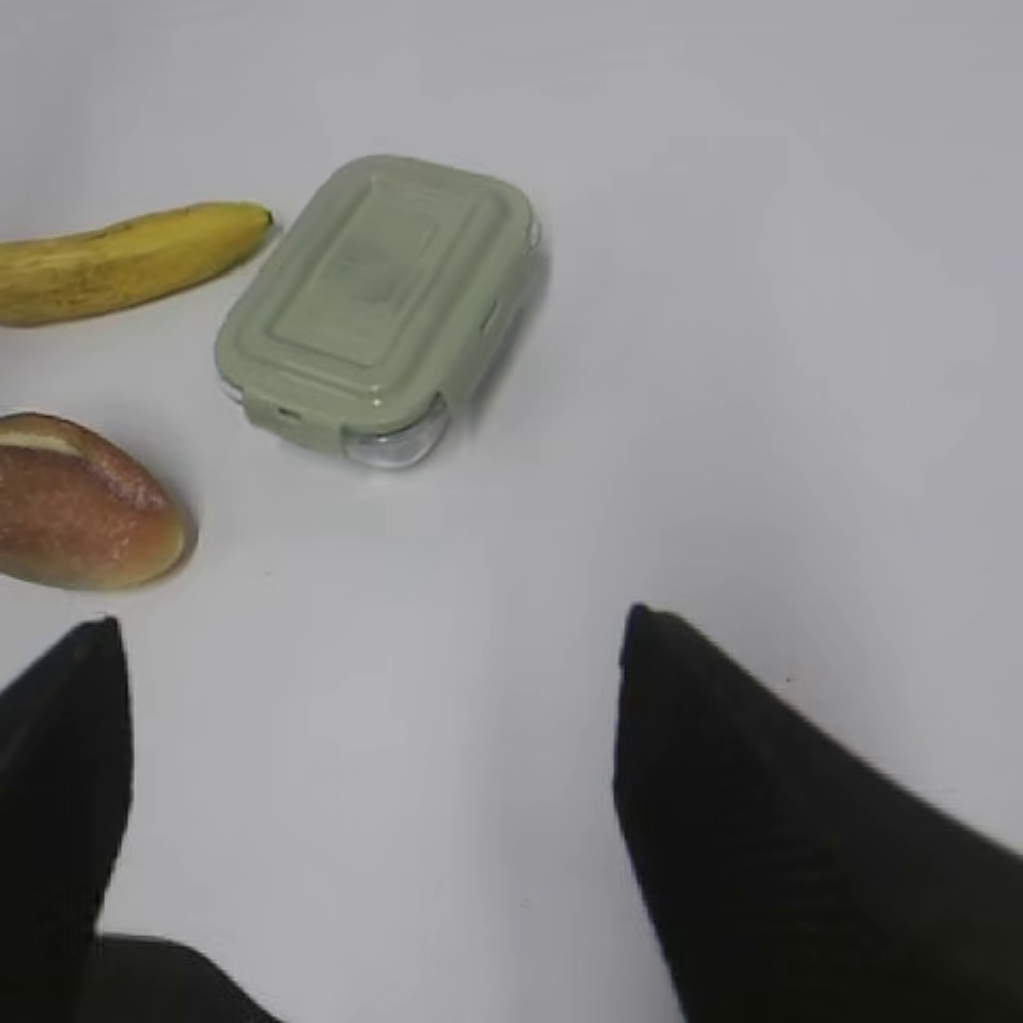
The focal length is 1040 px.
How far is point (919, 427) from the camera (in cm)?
41.3
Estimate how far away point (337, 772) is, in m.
0.378
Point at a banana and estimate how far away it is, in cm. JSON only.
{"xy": [33, 282], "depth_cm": 49.5}
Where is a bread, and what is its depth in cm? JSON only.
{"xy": [33, 499], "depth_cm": 39.2}
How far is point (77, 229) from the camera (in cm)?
55.8
